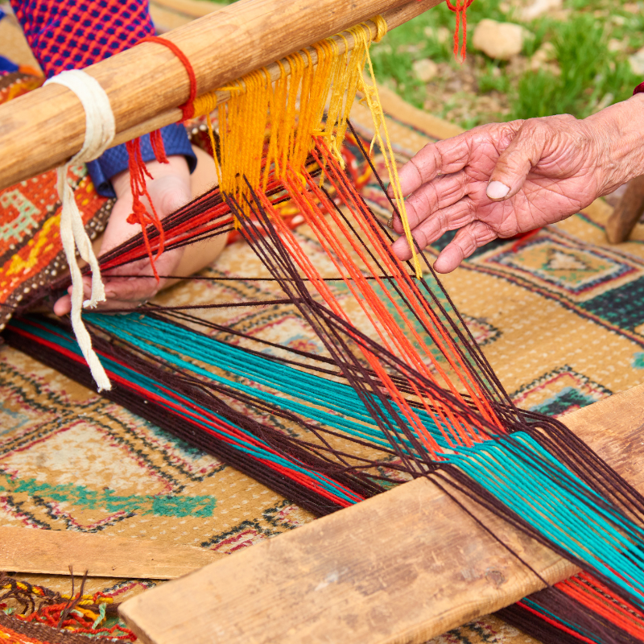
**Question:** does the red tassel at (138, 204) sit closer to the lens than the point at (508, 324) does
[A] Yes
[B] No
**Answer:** A

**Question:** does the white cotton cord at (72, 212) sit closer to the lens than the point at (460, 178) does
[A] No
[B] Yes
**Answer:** B

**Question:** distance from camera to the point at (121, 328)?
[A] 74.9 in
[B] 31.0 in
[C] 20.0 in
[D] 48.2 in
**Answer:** D

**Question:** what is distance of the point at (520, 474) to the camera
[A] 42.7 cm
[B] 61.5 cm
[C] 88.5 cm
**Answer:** C

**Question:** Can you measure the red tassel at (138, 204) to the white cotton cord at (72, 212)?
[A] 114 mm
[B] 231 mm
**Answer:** A

